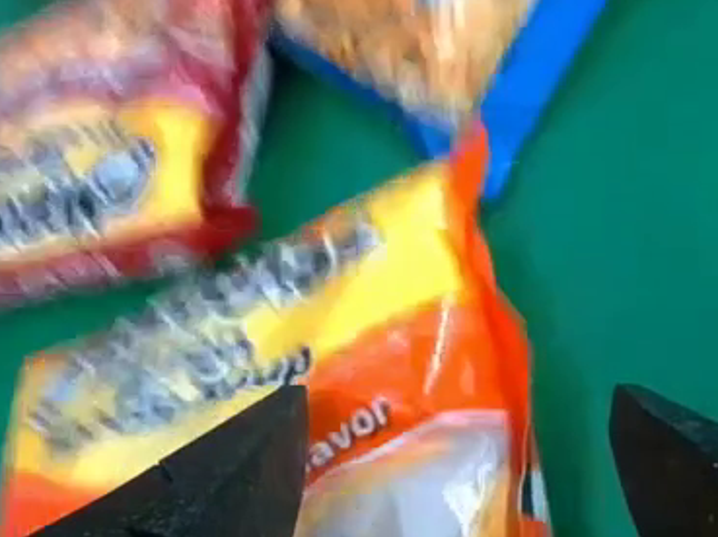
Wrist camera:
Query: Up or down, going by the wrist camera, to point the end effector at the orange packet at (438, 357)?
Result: Shift up, then it points at the orange packet at (438, 357).
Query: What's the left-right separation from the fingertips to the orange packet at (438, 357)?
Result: Should be 0.6 centimeters to the left.
